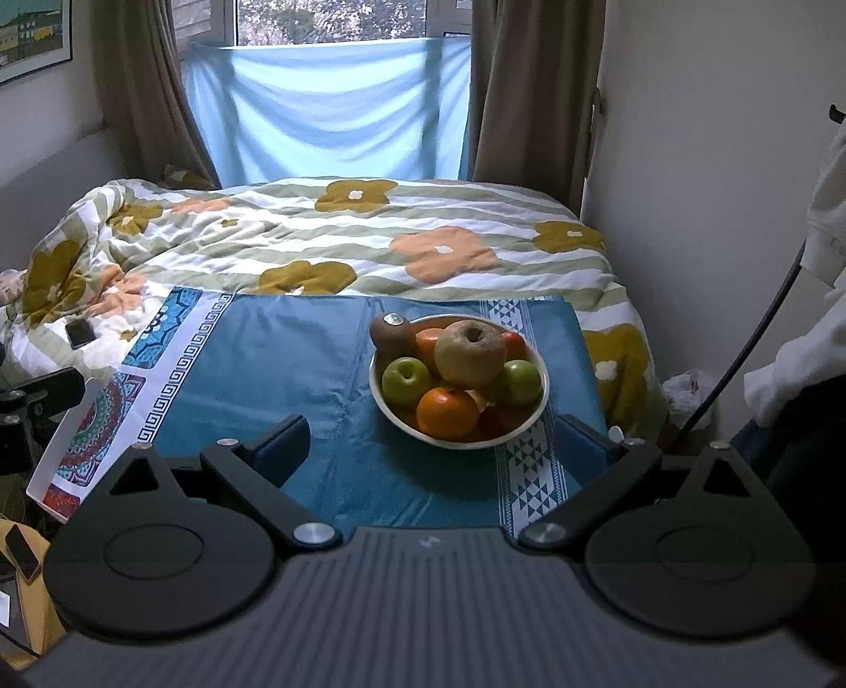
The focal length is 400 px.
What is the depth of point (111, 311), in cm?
82.8
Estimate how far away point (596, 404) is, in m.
0.425
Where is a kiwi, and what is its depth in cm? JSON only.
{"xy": [392, 334], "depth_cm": 42.6}
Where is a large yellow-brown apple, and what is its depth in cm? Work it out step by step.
Position in the image: (471, 352)
Endpoints: (435, 340), (503, 367)
Size in pixels = sqrt((503 - 435)**2 + (367 - 340)**2) = 73 px
Real size ~ 7.2 cm
Distance from the camera = focal length * real size / size in pixels = 400 * 7.2 / 73 = 39.5 cm
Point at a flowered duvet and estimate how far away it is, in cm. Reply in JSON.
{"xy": [370, 238], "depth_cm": 109.0}
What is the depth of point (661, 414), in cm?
77.1
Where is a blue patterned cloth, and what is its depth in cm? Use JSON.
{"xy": [296, 371], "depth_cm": 46.7}
